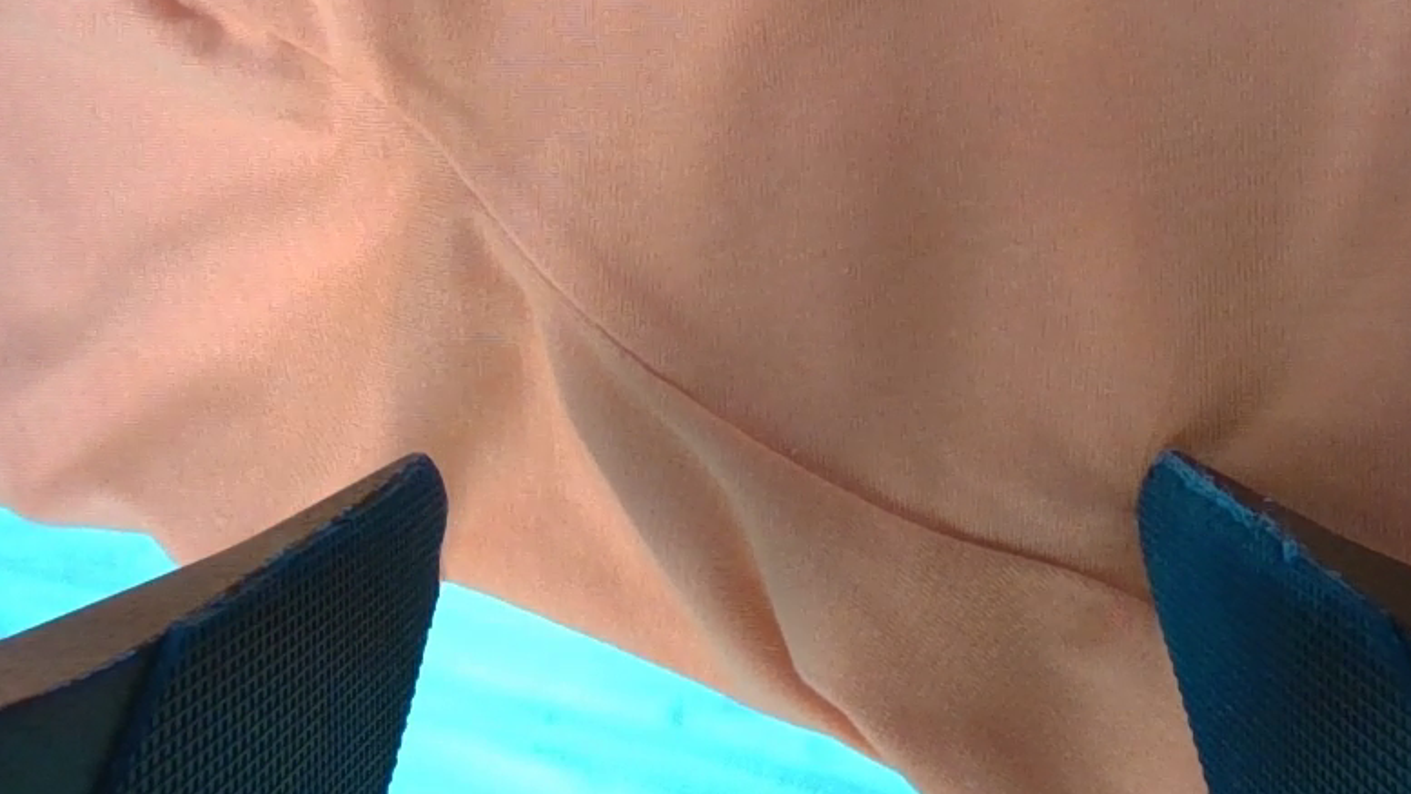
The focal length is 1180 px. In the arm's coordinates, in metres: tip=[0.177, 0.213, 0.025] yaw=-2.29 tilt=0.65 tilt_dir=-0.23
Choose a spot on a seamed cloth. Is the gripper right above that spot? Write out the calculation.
Seamed cloth: pixel (888, 291)
Going straight down, the gripper lands at: (831, 444)
Offset right in the picture ≈ 0.008 m
Offset up in the picture ≈ 0.021 m
Picture right, in the arm's axes = (cos(yaw), sin(yaw)) = (cos(-2.29), sin(-2.29)) = (-0.659, -0.752)
Picture up, in the arm's axes = (-sin(yaw), cos(yaw)) = (0.752, -0.659)
Move = offset right · picture right + offset up · picture up = 0.008 · (-0.659, -0.752) + 0.021 · (0.752, -0.659) = (0.011, -0.020) m
Goal = tip + move = (0.177, 0.213) + (0.011, -0.020) = (0.188, 0.193) m
Distance to move = √(0.011² + (-0.020)²) = 0.023 m
Lined up (within 0.02 m)? 0.023 ≥ 0.02, so no
